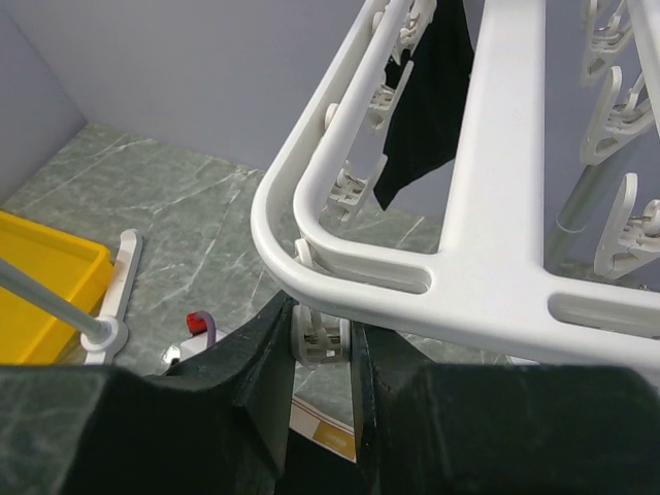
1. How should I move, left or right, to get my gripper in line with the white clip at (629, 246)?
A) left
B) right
B
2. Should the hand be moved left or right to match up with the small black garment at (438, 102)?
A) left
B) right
B
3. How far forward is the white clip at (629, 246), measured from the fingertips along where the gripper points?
0.024 meters
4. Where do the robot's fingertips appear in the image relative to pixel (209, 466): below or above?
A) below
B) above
B
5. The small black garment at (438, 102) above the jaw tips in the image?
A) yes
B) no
A
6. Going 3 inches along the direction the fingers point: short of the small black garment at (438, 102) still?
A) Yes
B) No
A
